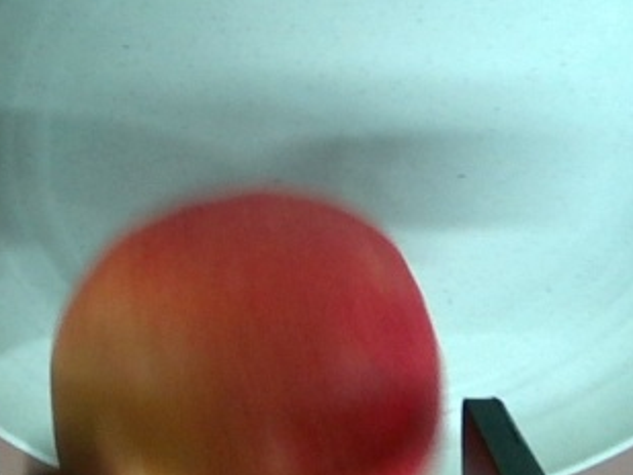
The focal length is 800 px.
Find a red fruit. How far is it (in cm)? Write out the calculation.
Position in the image: (246, 363)
Endpoints: (52, 374), (436, 429)
Size in pixels = sqrt((436 - 52)^2 + (429 - 374)^2) = 388 px
Real size ≈ 7.6 cm
Distance from the camera = focal length * real size / size in pixels = 800 * 7.6 / 388 = 15.7 cm
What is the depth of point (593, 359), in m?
0.216
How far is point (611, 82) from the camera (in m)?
0.175
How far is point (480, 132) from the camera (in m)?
0.182
